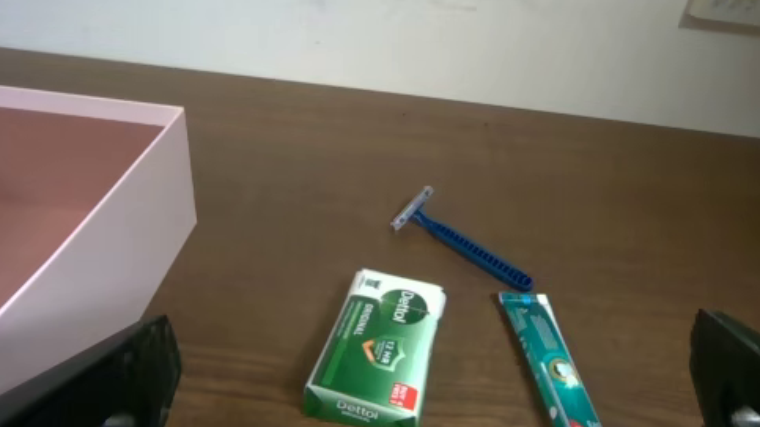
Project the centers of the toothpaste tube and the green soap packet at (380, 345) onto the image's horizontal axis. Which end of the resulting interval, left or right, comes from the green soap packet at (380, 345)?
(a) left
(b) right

(a)

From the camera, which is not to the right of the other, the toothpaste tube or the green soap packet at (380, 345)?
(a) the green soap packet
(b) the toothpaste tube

(a)

